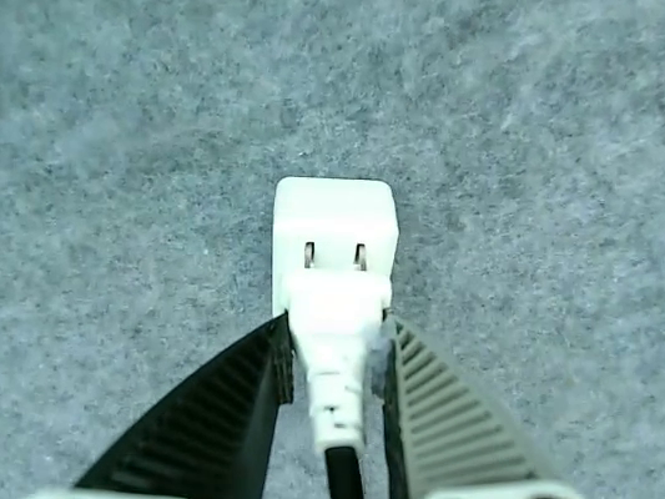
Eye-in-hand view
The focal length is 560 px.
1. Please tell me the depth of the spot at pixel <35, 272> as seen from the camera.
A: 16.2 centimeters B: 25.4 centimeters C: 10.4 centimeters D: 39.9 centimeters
A
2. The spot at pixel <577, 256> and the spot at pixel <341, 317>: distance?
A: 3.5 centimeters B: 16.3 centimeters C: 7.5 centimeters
C
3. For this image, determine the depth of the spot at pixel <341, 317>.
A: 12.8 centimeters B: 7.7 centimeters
A
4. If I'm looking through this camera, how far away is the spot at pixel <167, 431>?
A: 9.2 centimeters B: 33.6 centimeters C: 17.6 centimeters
A
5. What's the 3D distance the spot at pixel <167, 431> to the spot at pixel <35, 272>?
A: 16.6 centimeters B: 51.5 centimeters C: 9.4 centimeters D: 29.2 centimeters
C
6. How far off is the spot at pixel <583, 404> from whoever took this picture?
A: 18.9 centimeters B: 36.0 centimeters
A
